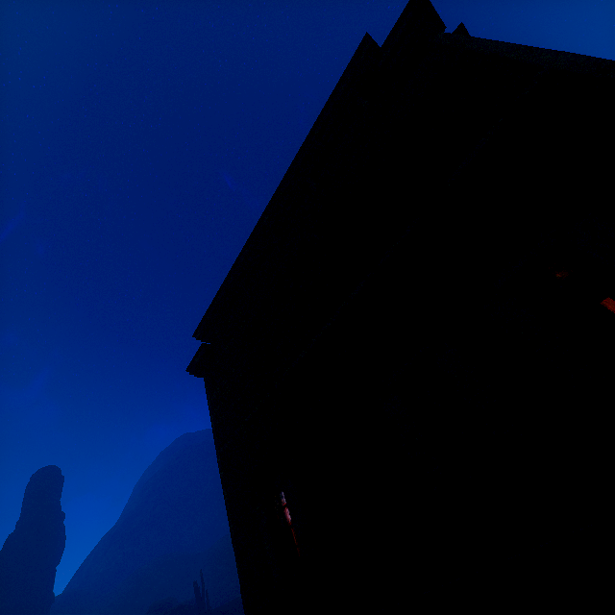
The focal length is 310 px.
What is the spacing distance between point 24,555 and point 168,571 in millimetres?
25709

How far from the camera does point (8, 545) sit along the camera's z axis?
53.9 meters

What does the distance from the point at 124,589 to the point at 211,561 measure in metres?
20.0

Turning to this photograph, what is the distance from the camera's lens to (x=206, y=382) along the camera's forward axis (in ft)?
31.7

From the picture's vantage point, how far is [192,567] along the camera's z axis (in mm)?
64688

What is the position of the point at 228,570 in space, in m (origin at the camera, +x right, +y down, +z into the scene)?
(-14.32, 47.46, 55.53)

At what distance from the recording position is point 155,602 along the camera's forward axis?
4991 cm

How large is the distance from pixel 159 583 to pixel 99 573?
91.9 feet

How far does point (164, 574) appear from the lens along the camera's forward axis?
6325 cm

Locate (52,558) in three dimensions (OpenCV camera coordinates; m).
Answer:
(-45.43, 44.74, 54.75)

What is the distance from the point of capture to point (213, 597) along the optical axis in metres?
52.8

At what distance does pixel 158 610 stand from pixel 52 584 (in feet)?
69.9

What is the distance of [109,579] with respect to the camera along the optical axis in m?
73.5

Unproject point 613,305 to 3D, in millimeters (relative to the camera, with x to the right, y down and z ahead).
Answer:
(5082, -40, 5105)

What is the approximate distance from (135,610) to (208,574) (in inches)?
564

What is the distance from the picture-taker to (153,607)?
48875mm

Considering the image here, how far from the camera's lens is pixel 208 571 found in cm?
5919
